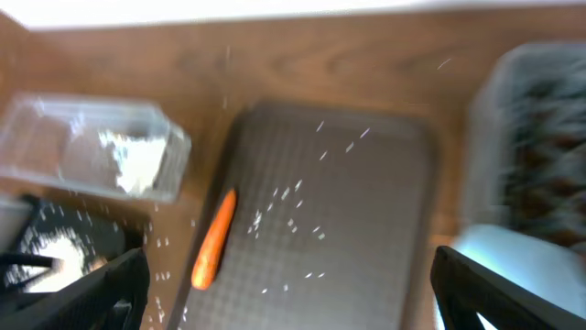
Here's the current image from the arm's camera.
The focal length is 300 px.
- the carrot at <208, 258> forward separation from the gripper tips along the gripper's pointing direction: 23.7 centimetres
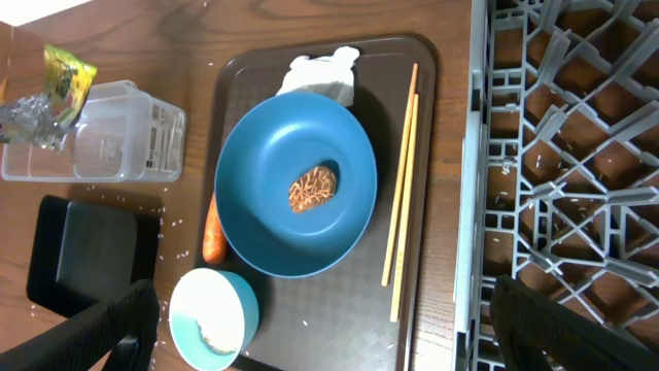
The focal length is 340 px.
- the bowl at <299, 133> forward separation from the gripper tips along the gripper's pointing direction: 32.7 centimetres
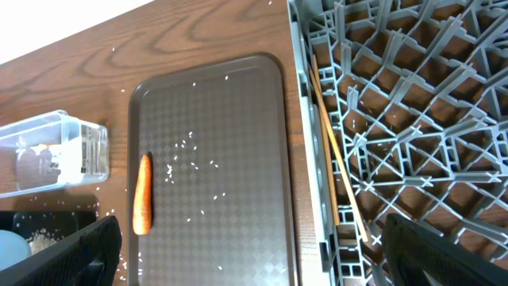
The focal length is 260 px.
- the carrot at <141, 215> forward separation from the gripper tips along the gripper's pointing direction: 27.4 centimetres
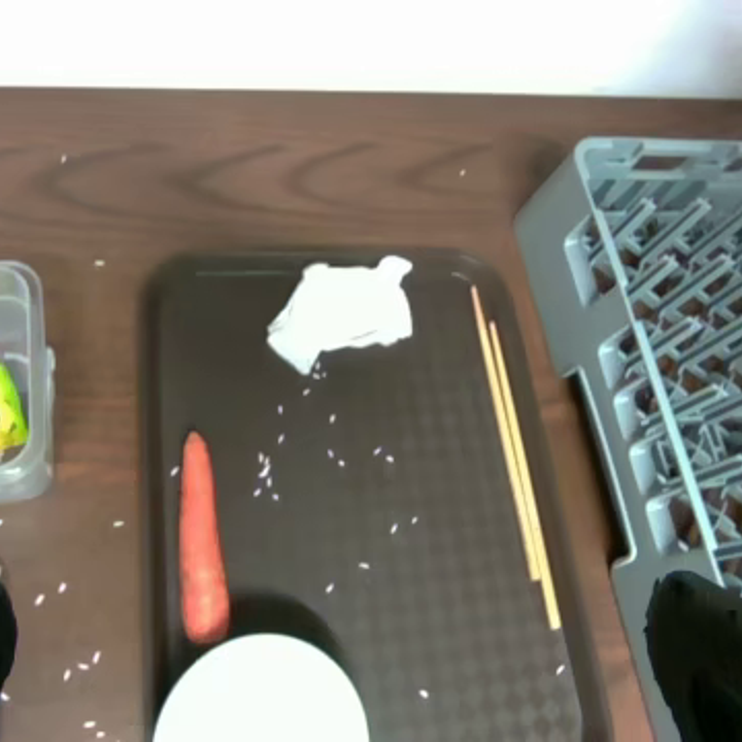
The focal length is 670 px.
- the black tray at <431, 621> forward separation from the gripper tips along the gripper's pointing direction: 26.5 centimetres
